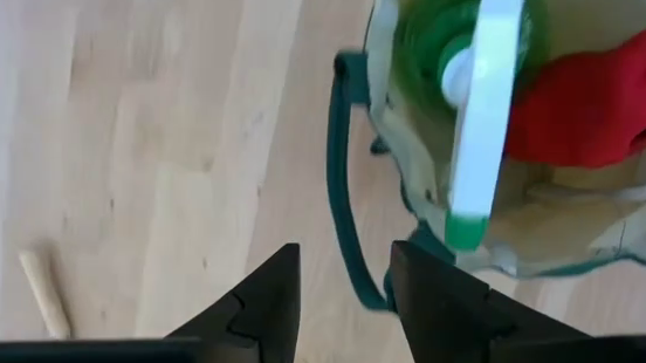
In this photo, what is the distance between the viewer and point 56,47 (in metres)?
0.319

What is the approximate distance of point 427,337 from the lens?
8.2 centimetres

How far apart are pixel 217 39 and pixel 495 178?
259 mm

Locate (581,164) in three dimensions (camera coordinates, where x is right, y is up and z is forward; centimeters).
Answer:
(13.5, 0.9, 20.3)

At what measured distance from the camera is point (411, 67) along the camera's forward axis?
0.191 m

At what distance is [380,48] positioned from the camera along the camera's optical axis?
0.176 metres

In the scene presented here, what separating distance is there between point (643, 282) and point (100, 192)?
472mm

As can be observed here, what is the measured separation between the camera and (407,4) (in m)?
0.182

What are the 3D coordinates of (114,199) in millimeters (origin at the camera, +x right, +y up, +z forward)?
(-190, -16, 334)

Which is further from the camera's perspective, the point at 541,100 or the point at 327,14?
the point at 327,14

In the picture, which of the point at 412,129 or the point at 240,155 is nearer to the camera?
the point at 412,129

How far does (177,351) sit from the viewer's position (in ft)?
0.113

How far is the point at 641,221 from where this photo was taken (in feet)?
0.611

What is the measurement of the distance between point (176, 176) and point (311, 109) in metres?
0.133

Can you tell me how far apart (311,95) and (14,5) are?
26.9cm

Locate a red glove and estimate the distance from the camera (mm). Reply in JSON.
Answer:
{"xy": [591, 97], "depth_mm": 186}

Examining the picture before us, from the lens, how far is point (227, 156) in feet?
1.063

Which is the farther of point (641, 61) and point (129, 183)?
point (129, 183)
